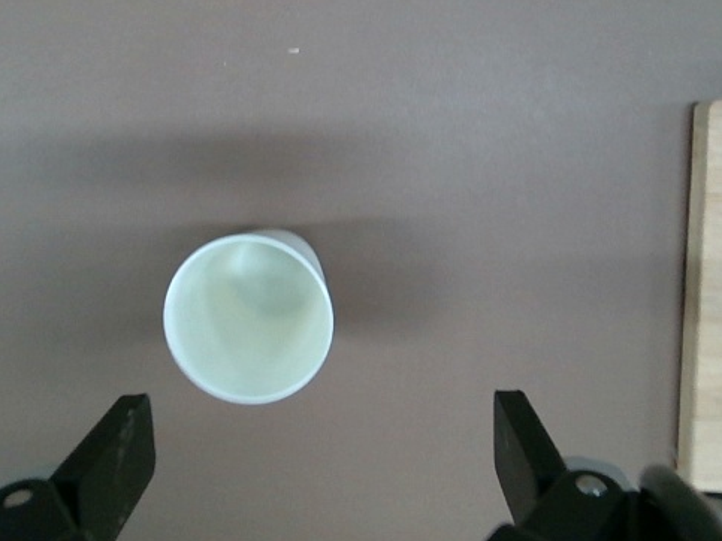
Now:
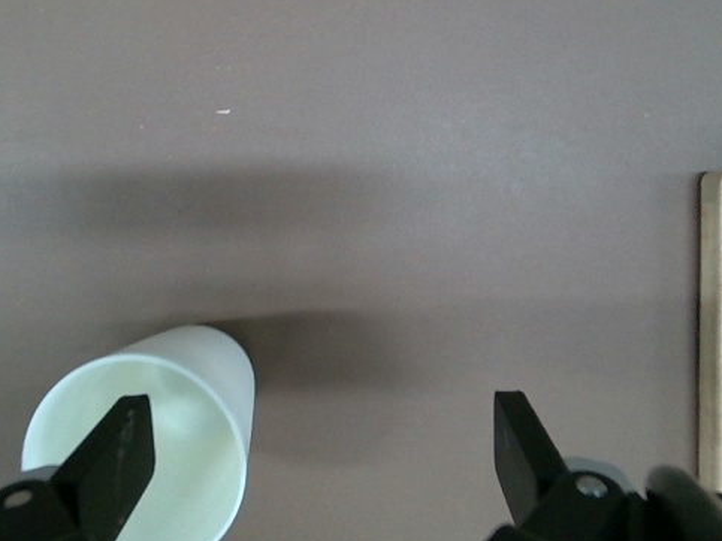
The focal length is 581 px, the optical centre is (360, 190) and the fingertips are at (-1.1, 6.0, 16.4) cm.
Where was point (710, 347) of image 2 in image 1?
[696, 245]
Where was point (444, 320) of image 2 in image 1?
[476, 223]
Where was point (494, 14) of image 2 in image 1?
out of view
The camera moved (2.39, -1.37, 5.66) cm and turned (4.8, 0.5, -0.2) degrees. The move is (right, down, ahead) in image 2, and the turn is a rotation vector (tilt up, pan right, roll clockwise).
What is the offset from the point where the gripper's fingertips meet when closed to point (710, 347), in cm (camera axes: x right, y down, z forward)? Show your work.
Same point in image 1: (696, 245)
Lens distortion: small
With the camera's turn undone = (696, 245) rotated by (-4.8, -0.5, 0.2) degrees = (693, 295)
Disparity in y = 295 − 347 = -52 px
Pixels from centre = 295 − 190 = 105 px
Depth = (focal length × move down − pixels from centre × move ahead) ÷ disparity = (581 × (-1.37) − 105 × 5.66) ÷ (-52) = (-795.97 − 594.3) ÷ (-52) = -1390.27 ÷ (-52) = 26.7 cm
Right of the camera ≈ 16.3 cm
Down from the camera ≈ 7.3 cm
Offset = (right, down, depth) − fingertips = (16.3, 7.3, 26.7) − (-1.1, 6.0, 16.4) = (17.4, 1.3, 10.3) cm
Between the fingers? no
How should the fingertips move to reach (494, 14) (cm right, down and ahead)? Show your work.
Same point in image 1: out of view, so can't triangulate
Depth ≈ 27.1 cm
Right of the camera = (x − centre x) × depth ÷ focal length = (494 − 360) × 27.1 ÷ 581 = 6.3 cm
Down from the camera = (y − centre y) × depth ÷ focal length = (14 − 190) × 27.1 ÷ 581 = -8.2 cm
Offset = (right, down, depth) − fingertips = (6.3, -8.2, 27.1) − (-1.1, 6.0, 16.4) = (7.4, -14.2, 10.7) cm
Between the fingers? no
